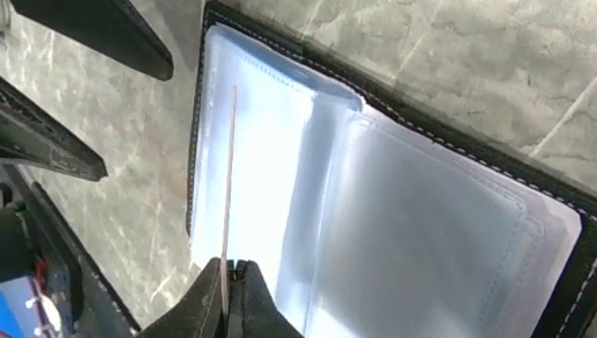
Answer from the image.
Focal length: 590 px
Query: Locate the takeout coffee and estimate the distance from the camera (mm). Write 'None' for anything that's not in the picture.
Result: None
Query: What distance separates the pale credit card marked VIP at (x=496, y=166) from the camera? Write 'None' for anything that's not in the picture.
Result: None
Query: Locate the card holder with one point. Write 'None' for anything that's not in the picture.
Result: (x=471, y=254)
